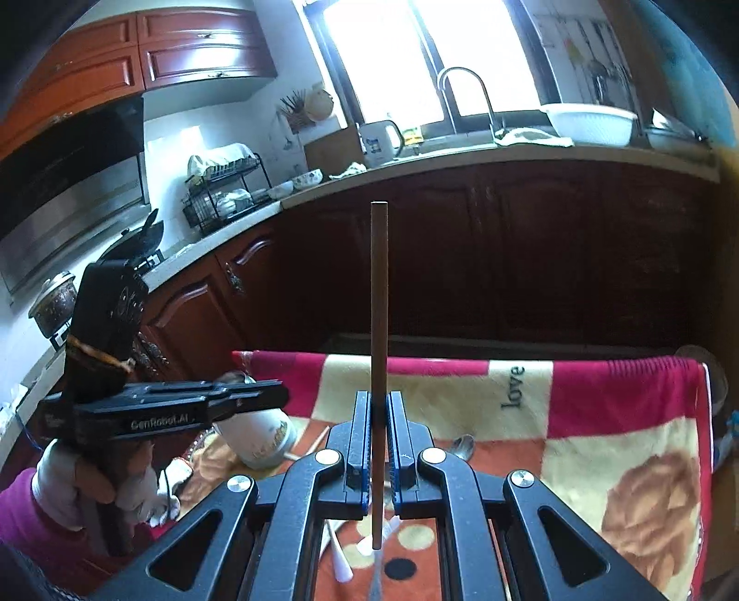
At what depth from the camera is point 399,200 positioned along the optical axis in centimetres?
90.3

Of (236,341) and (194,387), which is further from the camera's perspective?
(236,341)

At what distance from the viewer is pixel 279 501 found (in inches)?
2.40

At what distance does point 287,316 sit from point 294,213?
45.1 centimetres

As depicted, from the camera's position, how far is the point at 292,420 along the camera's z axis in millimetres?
442

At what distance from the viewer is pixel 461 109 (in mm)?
1049

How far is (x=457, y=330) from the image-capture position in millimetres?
1149

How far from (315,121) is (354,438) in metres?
1.76

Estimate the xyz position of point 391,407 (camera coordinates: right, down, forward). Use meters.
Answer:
(0.008, 0.031, 0.110)

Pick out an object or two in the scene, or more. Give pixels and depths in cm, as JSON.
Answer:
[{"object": "brown chopstick", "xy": [379, 301], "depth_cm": 9.8}, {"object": "spoon", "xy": [463, 446], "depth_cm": 31.3}]

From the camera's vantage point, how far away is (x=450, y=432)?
1.092 feet

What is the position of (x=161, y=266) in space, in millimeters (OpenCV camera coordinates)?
(-669, -197, 711)

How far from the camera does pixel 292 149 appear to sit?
1485 millimetres

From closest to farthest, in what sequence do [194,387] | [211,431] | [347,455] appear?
[347,455] < [194,387] < [211,431]

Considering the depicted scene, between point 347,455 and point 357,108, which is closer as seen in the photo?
point 347,455

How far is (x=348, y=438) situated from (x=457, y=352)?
3.669 feet

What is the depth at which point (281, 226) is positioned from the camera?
114.8cm

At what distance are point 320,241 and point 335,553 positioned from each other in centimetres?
111.5
